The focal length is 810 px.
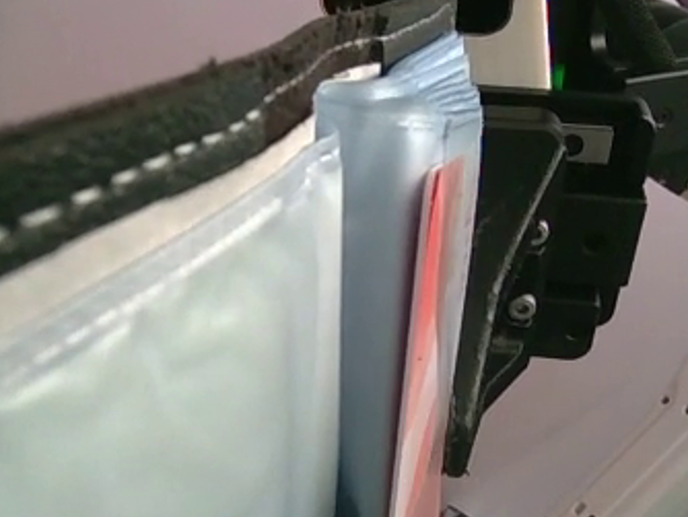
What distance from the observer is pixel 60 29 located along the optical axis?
2.866 ft

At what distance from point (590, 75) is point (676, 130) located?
4.4cm

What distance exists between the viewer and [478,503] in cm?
84.8

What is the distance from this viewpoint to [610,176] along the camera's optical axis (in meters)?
0.206

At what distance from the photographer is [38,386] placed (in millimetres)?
54

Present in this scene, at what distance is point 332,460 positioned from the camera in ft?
0.296

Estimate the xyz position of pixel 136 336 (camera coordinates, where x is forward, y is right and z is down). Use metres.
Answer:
(0.060, -0.015, 0.006)

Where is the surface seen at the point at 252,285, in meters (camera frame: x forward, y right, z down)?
(0.071, -0.008, 0.002)

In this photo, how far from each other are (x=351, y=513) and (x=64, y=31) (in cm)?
87.5

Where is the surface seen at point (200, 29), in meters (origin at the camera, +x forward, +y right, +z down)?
(0.835, -0.143, -0.228)

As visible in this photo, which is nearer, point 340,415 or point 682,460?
point 340,415

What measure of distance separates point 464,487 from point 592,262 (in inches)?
26.94

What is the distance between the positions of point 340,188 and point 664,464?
451 mm

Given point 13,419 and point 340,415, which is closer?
point 13,419

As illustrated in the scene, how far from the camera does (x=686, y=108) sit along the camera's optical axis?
0.285m

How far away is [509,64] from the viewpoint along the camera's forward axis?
0.669ft

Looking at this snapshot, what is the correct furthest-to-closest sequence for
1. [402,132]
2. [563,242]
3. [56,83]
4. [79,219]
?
[56,83]
[563,242]
[402,132]
[79,219]

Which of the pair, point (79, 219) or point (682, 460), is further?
point (682, 460)

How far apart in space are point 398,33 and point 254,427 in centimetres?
5.4

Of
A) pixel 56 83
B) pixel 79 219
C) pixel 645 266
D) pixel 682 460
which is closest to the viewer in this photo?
pixel 79 219

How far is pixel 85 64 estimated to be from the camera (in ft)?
2.864

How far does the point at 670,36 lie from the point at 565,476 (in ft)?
2.066

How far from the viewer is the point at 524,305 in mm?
196
